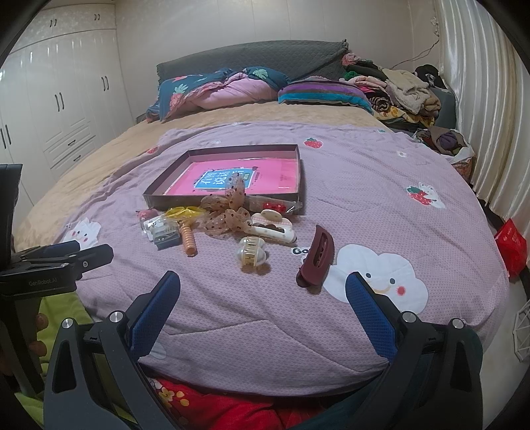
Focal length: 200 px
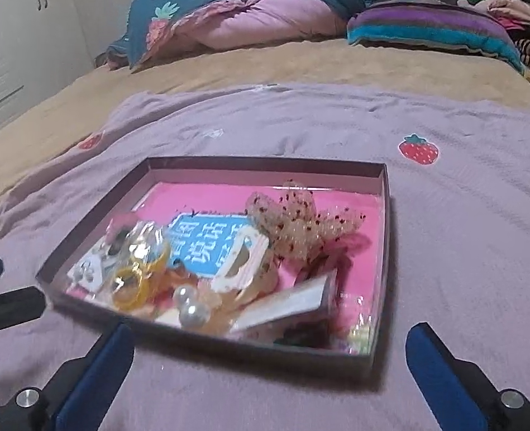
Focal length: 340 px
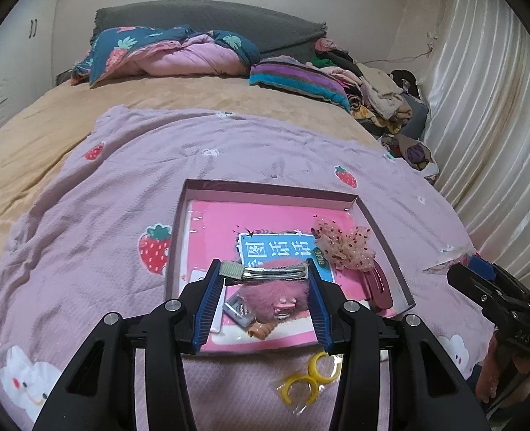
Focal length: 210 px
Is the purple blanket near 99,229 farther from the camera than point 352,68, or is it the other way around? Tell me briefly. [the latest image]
Point 352,68 is farther.
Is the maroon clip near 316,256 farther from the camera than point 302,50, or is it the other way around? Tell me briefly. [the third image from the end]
I'd go with point 302,50.
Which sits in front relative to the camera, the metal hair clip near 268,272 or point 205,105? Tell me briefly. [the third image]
That's the metal hair clip near 268,272.
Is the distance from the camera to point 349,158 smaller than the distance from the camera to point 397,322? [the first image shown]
no
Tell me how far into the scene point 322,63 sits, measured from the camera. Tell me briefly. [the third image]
Close to 142.5cm.
